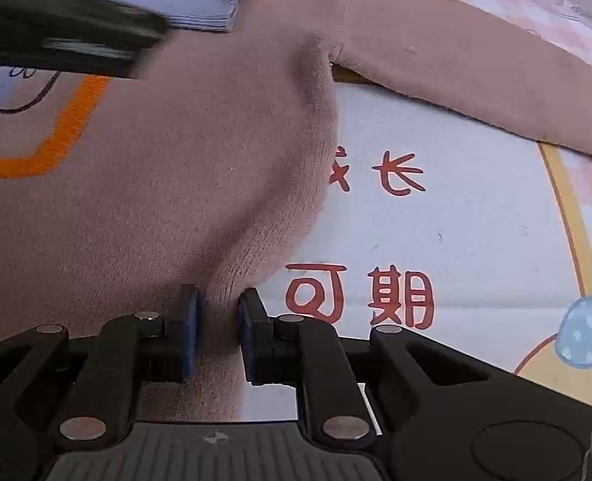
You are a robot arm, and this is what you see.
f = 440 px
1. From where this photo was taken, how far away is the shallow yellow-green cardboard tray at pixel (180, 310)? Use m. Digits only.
Not visible.
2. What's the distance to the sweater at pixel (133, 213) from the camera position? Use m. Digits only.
0.180
